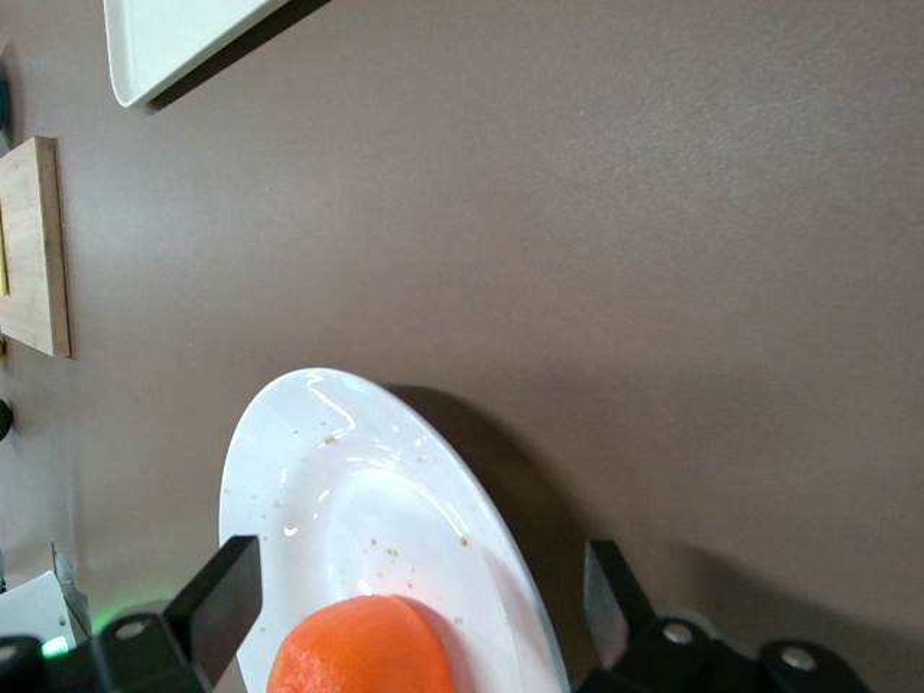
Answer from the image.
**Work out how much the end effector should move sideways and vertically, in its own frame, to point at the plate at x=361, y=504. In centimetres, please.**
3.6 left, 2.2 down

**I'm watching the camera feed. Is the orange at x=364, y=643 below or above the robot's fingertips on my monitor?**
below

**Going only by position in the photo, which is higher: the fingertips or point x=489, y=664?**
the fingertips

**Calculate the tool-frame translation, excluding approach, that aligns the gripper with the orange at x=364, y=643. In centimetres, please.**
2.7 left, 5.5 down

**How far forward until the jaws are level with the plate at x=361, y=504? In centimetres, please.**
9.1

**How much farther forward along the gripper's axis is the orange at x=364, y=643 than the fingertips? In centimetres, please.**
3.8

